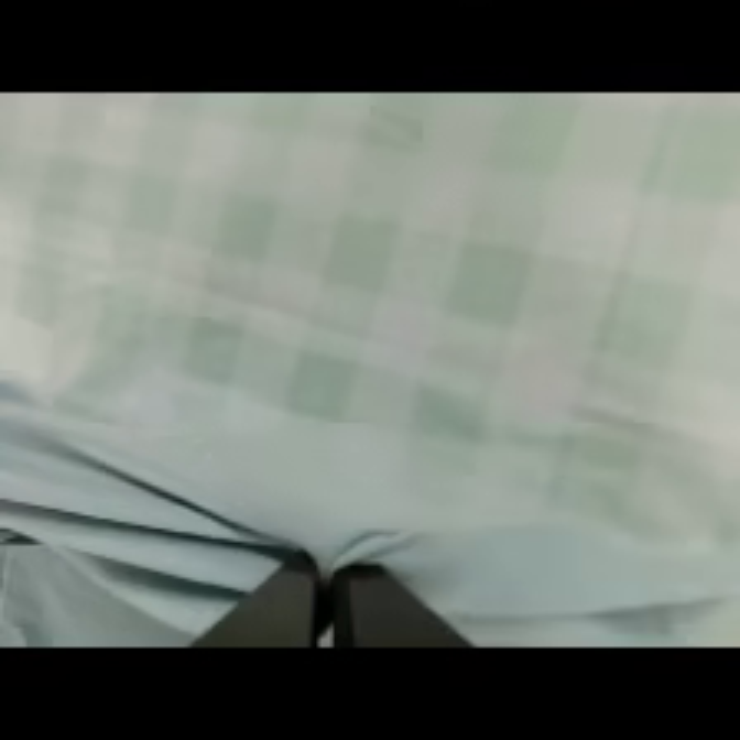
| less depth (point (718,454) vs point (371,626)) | point (371,626) |
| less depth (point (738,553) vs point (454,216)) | point (738,553) |
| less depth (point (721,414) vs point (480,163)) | point (721,414) |
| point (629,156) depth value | 363 millimeters |
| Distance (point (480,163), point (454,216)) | 29 millimeters |
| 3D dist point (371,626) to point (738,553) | 262 millimeters |
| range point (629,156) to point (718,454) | 146 millimeters |
